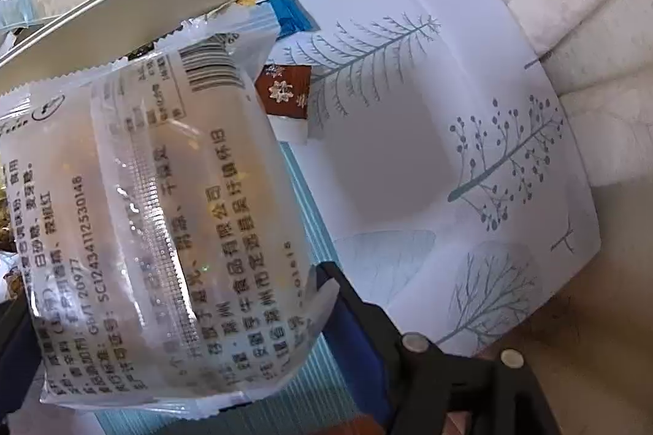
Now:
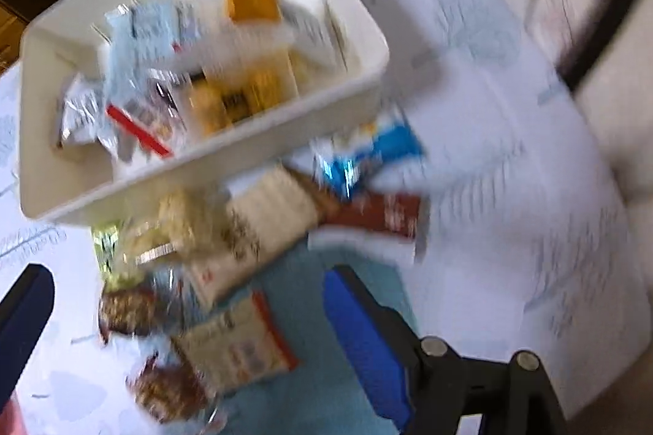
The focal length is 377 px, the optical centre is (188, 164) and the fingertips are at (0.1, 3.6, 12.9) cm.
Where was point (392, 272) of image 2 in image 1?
[282, 151]
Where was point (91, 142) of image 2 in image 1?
out of view
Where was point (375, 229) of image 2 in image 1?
[260, 106]
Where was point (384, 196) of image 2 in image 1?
[268, 70]
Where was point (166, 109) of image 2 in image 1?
[37, 11]
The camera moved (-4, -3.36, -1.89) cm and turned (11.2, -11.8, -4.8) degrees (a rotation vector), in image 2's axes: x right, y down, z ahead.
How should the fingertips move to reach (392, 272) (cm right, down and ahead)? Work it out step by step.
Same point in image 1: (282, 151)
Lens distortion: too large to triangulate
Depth by eye ≈ 24.5 cm
Right of the camera ≈ 15.3 cm
Down from the camera ≈ 8.1 cm
Offset = (right, down, depth) − fingertips = (15.3, 8.1, 24.5) − (0.1, 3.6, 12.9) = (15.2, 4.5, 11.6) cm
Is that point where the fingertips would close? no
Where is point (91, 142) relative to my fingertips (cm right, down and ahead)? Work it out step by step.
Same point in image 1: out of view, so can't triangulate
Depth by eye ≈ 37.0 cm
Right of the camera ≈ -9.8 cm
Down from the camera ≈ -2.2 cm
Offset = (right, down, depth) − fingertips = (-9.8, -2.2, 37.0) − (0.1, 3.6, 12.9) = (-9.9, -5.8, 24.1) cm
Is that point where the fingertips would close? no
